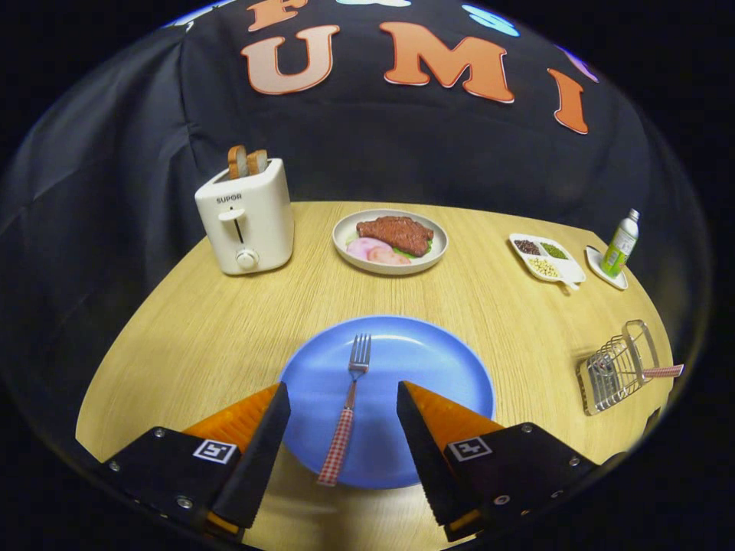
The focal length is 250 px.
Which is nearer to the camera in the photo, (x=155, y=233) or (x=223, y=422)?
(x=223, y=422)

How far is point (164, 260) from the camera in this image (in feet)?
2.014

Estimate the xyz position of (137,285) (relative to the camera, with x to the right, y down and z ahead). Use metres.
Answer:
(-0.740, 0.025, 0.555)

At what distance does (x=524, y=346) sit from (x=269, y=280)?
0.375 metres

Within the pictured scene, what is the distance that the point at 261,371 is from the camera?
23.1 centimetres

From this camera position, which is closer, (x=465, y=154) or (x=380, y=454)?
(x=380, y=454)

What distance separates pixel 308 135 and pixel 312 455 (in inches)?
29.77

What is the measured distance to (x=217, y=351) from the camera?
245mm

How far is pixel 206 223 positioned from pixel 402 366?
1.068 ft

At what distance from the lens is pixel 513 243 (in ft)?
1.400

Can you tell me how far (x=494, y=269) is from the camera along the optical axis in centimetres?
38.9

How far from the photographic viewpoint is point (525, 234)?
1.633ft

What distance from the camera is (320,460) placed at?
14.6 cm

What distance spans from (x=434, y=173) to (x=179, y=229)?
803mm

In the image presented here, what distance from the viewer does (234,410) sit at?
0.094 meters

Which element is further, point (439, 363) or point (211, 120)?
point (211, 120)

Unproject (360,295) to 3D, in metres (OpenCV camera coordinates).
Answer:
(-0.010, 0.030, 0.340)

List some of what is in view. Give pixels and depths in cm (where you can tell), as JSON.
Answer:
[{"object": "blue plate", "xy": [436, 366], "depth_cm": 23.5}, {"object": "red checked handle", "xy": [663, 370]}, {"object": "fork", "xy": [348, 406], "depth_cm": 18.6}, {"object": "white toaster", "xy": [246, 216], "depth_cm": 29.5}, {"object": "divided dish", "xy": [544, 257], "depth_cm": 39.1}, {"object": "wire cutlery holder", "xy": [615, 370]}]
